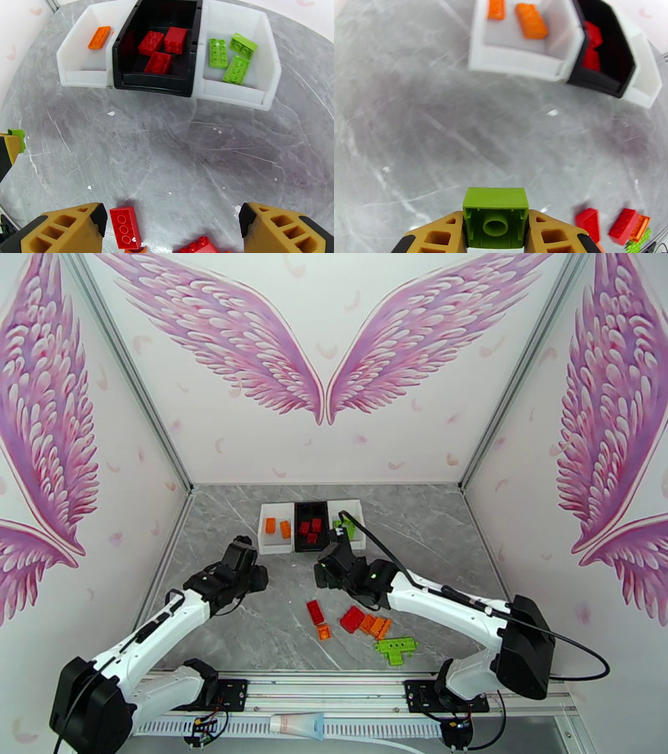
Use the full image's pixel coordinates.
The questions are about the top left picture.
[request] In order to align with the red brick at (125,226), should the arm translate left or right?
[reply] left
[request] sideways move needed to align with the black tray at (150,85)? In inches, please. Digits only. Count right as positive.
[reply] -1.3
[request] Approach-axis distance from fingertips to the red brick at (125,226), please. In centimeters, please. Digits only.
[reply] 6.4
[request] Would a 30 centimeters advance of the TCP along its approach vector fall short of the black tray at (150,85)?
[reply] Nope.
